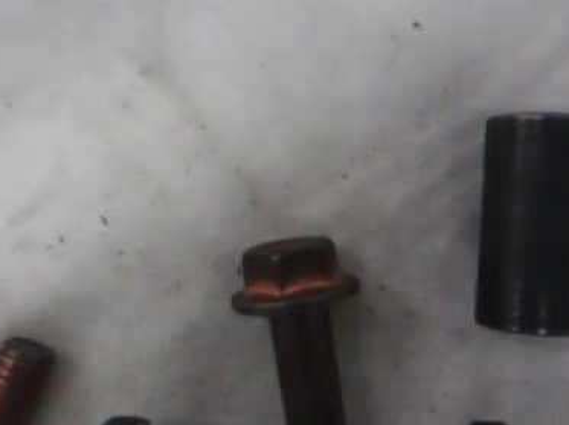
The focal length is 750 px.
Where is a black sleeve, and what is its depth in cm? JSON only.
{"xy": [537, 223], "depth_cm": 11.4}
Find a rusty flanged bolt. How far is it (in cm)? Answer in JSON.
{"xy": [311, 413], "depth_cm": 11.9}
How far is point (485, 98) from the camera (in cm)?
12.7
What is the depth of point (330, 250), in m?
0.118
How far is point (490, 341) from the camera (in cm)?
12.9
